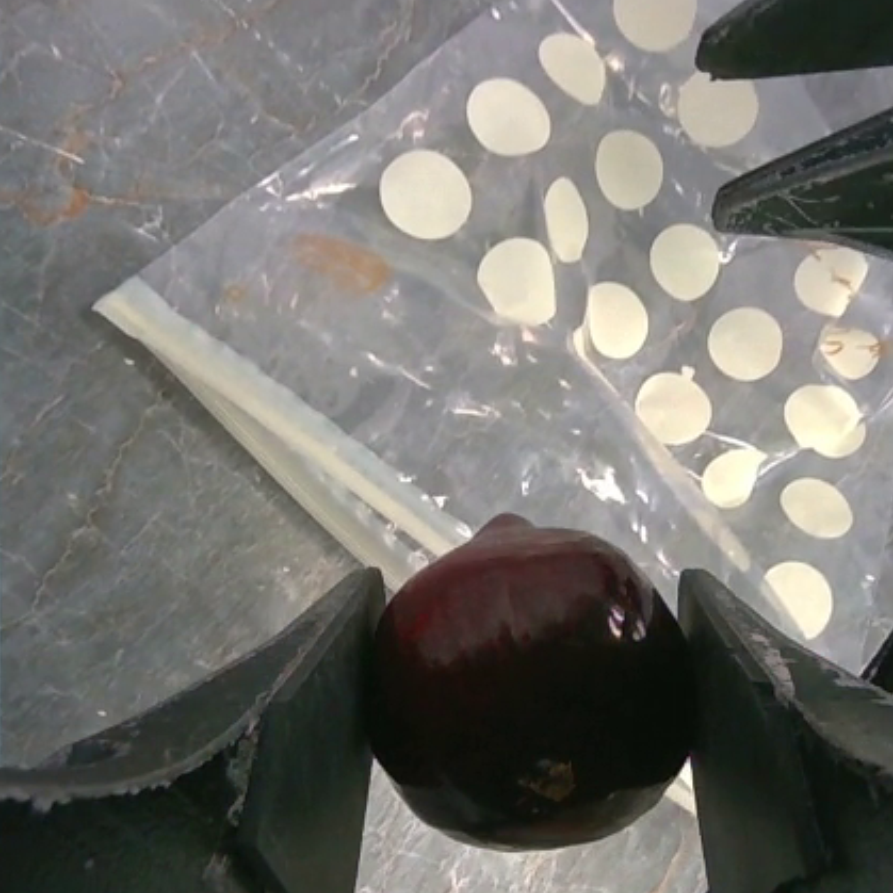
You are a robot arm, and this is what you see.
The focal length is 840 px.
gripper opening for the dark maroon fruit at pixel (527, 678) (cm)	4.9
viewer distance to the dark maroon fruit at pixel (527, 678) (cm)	11.6
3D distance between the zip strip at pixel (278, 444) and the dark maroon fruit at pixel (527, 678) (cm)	14.8
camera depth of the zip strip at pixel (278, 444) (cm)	23.9
